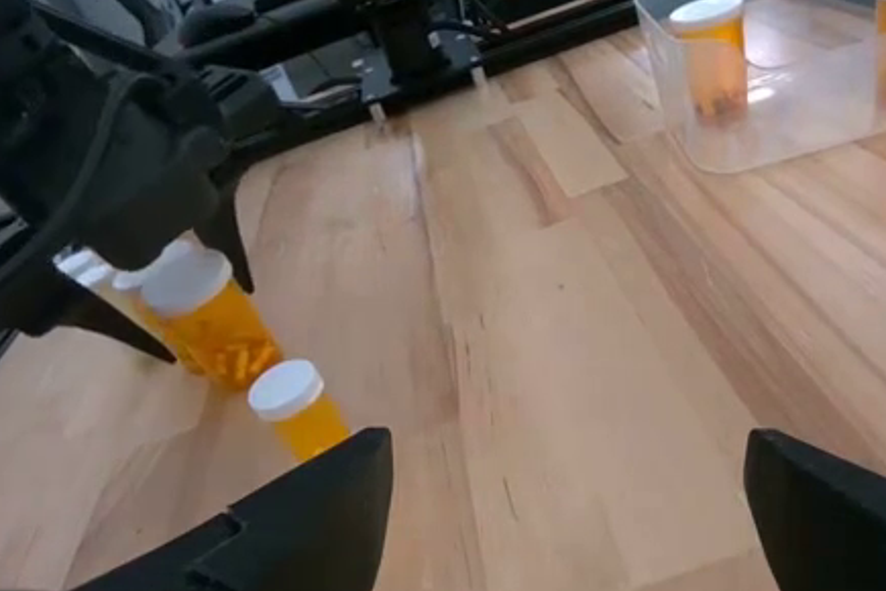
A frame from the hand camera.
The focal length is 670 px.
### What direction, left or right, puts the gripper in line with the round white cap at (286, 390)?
left

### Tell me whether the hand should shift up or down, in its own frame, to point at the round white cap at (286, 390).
Down

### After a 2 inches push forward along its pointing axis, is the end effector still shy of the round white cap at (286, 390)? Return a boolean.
True

